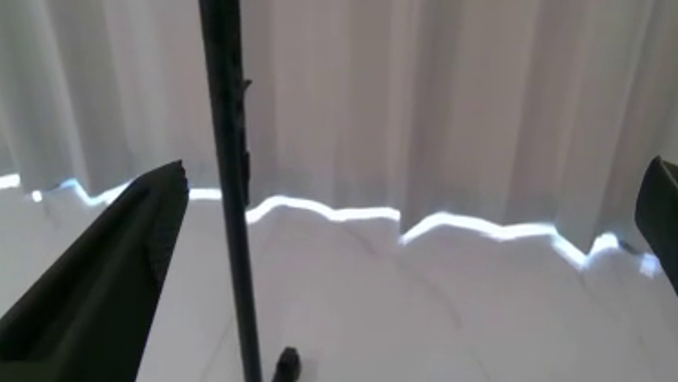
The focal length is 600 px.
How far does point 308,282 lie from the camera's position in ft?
4.152

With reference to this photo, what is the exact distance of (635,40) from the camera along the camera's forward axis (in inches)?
44.11

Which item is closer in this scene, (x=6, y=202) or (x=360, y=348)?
(x=360, y=348)

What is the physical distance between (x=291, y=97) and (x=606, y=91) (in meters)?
0.684

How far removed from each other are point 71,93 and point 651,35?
1.264 meters

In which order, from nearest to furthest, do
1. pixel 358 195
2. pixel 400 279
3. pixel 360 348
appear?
pixel 360 348
pixel 400 279
pixel 358 195

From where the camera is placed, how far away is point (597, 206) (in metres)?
1.288

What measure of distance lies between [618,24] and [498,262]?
22.04 inches

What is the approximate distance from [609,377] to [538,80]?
0.605m

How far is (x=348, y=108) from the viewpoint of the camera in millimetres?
1340

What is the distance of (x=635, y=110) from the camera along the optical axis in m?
1.191

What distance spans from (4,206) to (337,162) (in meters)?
0.829

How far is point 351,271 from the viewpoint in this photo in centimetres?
129.5

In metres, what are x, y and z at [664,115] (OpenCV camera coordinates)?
(0.681, -0.157, 1.192)

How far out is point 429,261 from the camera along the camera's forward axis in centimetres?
133.2

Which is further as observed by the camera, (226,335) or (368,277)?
(368,277)

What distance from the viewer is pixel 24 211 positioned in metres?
1.463

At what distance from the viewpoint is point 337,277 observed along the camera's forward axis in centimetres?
128.3

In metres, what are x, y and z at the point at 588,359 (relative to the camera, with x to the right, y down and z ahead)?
(0.471, 0.317, 1.080)

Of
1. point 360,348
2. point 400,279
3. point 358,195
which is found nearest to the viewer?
point 360,348

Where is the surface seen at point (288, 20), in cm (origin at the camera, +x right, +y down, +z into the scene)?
(-10.5, -36.7, 128.1)

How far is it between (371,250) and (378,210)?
0.432 ft

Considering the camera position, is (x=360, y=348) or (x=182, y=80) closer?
(x=360, y=348)
